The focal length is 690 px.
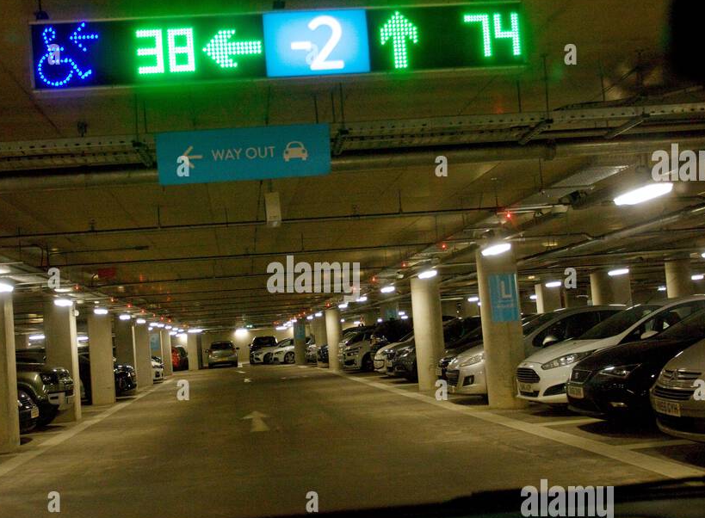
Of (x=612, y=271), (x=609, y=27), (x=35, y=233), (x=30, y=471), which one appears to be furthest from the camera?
(x=612, y=271)

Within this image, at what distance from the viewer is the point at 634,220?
1670 centimetres

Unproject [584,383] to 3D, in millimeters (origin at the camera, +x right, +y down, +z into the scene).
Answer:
(3363, 1820, 10081)

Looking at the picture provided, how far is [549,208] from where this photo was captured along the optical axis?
1277cm

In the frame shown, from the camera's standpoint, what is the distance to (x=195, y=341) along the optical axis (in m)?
56.3

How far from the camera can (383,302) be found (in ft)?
110

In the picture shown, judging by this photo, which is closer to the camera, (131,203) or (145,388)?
(131,203)

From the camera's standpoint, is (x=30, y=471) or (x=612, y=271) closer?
(x=30, y=471)

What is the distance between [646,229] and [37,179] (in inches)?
430

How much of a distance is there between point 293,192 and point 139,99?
448cm

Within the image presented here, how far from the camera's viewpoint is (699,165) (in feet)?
28.9

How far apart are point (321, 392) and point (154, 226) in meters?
8.99

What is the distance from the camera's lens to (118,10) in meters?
5.53

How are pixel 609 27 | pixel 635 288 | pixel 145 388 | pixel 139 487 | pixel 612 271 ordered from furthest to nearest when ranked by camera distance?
pixel 635 288 → pixel 145 388 → pixel 612 271 → pixel 139 487 → pixel 609 27

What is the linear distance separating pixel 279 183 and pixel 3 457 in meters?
7.19

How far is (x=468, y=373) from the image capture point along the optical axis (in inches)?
619

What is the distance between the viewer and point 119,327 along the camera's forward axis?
34.1m

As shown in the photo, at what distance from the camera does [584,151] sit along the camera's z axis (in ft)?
24.1

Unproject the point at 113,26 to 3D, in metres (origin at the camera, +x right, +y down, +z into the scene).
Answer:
(-1.60, -1.54, 4.64)

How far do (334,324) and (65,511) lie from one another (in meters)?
28.1

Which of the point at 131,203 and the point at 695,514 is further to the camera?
the point at 131,203

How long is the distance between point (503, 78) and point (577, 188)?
419 cm

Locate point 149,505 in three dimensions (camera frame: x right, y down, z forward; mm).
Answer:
(-2060, 2499, 6690)
